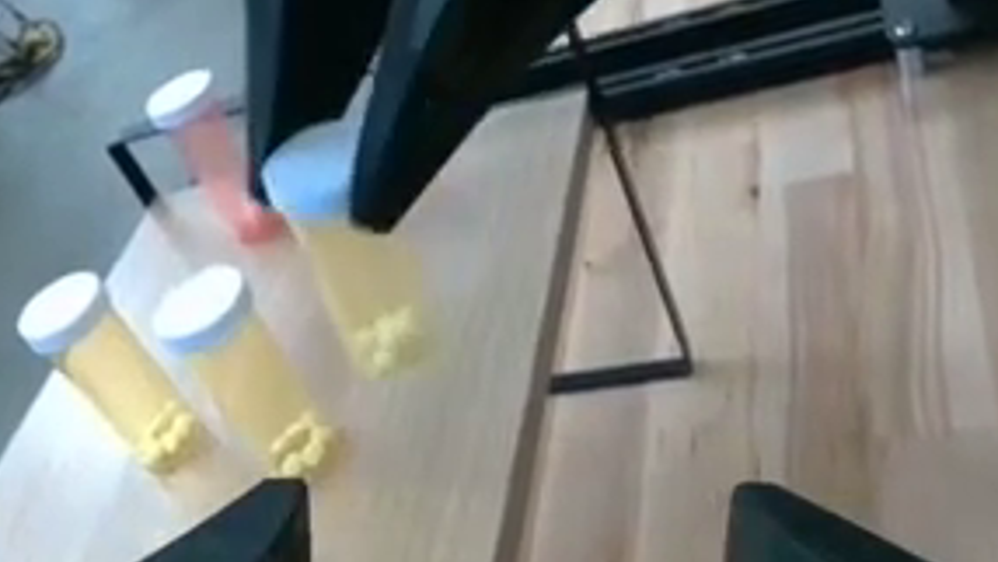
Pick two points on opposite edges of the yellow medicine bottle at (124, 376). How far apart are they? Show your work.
Real size ≈ 6.5 cm
Endpoints: (44, 291), (193, 449)
Size in the image = √((193 - 44)² + (449 - 291)²) = 217 px
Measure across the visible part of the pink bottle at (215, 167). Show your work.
Real size ≈ 6.5 cm
Endpoints: (172, 80), (253, 242)
Size in the image = √((253 - 172)² + (242 - 80)²) = 181 px
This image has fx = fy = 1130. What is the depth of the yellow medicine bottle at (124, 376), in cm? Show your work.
Distance from the camera = focal length · real size / size in the image = 1130 · 6.5 / 217 = 33.8 cm
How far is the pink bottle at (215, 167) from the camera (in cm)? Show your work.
Distance from the camera = focal length · real size / size in the image = 1130 · 6.5 / 181 = 40.6 cm
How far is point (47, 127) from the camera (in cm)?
337.0
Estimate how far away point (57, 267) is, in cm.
268.6
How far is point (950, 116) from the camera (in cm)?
54.0
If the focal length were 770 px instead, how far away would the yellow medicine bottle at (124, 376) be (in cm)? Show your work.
Distance from the camera = focal length · real size / size in the image = 770 · 6.5 / 217 = 23.1 cm
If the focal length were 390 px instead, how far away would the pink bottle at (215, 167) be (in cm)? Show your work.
Distance from the camera = focal length · real size / size in the image = 390 · 6.5 / 181 = 14.0 cm
